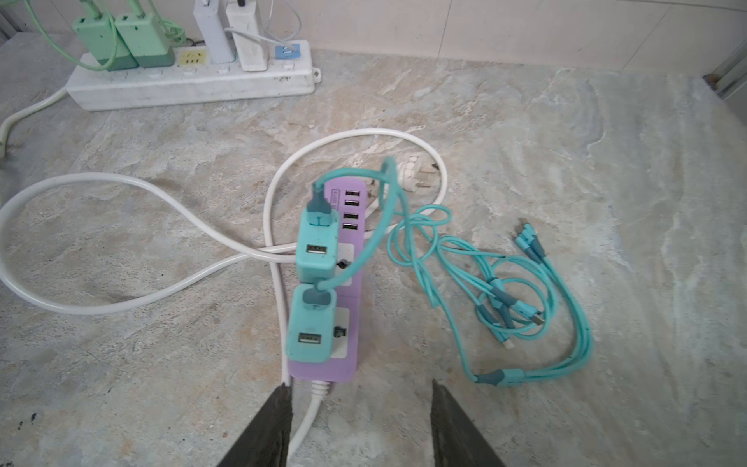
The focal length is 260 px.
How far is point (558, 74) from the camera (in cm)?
40.8
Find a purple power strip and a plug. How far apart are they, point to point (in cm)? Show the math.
Purple power strip: pixel (343, 190), depth ≈ 23.7 cm
Plug: pixel (309, 341), depth ≈ 14.8 cm
Gap across the image ≈ 9.9 cm
Depth gap = 23.7 − 14.8 = 8.9 cm
Distance = √(gap across the image² + depth gap²) = √(9.9² + 8.9²) = 13.3 cm
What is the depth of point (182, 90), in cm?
34.0
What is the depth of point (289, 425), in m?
0.088
